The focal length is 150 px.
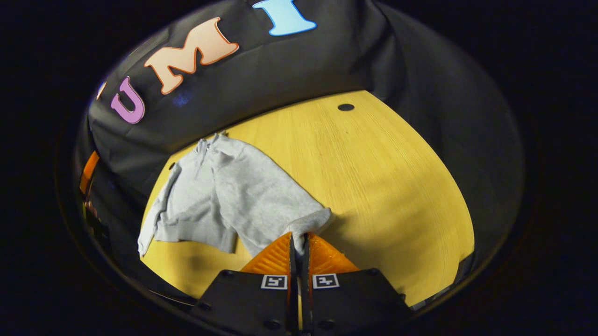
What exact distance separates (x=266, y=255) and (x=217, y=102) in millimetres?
634

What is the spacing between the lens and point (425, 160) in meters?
0.233

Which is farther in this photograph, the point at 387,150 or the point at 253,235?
the point at 387,150

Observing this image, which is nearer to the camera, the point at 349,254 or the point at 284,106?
the point at 349,254

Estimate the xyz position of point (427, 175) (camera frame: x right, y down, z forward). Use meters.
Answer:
(0.248, 0.008, 0.212)

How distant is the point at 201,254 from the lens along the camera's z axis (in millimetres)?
236

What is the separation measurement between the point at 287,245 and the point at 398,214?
189 millimetres

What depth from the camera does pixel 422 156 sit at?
9.51 inches

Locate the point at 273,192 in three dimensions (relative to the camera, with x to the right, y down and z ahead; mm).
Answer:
(-52, 47, 291)

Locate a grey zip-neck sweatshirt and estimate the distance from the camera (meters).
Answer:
[224, 196], 0.294 meters

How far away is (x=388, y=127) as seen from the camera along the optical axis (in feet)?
1.065

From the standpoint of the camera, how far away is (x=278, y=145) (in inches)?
15.96

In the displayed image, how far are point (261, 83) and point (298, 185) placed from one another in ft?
1.483

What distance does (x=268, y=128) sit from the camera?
49.0cm

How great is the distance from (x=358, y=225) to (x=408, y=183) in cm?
12.9

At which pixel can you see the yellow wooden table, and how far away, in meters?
(383, 177), 0.247 meters

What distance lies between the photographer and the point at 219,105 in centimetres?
49.6

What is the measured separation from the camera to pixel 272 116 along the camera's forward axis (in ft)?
1.778

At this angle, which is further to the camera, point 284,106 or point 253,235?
point 284,106
